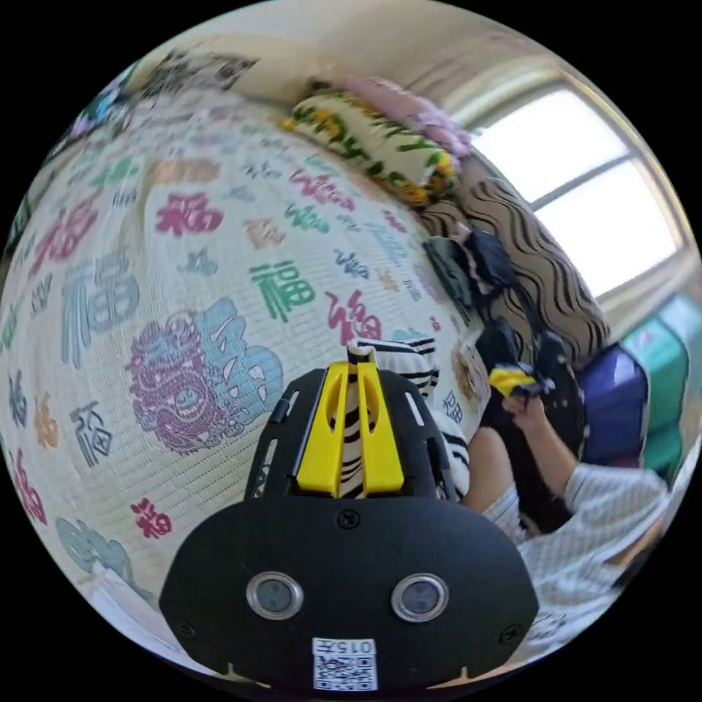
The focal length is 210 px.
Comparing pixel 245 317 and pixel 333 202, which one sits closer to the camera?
pixel 245 317

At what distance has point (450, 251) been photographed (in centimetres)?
65.6

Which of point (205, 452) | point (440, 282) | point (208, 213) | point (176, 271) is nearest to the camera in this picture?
point (205, 452)

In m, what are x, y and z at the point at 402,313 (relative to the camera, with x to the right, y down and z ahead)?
(0.111, -0.099, 0.439)

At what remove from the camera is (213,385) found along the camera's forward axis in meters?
0.20

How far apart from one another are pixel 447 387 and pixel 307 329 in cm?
35.9

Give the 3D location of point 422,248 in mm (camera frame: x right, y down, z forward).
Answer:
(267, -416, 693)

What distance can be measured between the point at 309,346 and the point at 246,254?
0.18 meters

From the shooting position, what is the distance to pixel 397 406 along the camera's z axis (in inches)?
3.50

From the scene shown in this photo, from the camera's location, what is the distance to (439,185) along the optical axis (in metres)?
0.77

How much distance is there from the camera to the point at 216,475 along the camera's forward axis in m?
0.17

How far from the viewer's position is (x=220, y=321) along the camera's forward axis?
0.22 metres

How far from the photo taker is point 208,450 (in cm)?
17.0

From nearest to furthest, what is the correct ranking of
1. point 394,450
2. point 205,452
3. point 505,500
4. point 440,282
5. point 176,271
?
point 394,450
point 205,452
point 176,271
point 505,500
point 440,282

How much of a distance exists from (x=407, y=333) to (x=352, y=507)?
0.41 m

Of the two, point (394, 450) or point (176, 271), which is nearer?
point (394, 450)

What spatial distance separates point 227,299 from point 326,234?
257 millimetres

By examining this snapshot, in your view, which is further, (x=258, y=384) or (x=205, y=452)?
(x=258, y=384)

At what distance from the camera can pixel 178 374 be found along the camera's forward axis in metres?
0.17

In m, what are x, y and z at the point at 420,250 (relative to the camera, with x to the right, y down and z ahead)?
(0.253, -0.398, 0.674)

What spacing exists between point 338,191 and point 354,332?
0.48 metres

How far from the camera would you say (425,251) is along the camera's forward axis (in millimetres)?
701

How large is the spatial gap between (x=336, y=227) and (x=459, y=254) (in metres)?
0.51
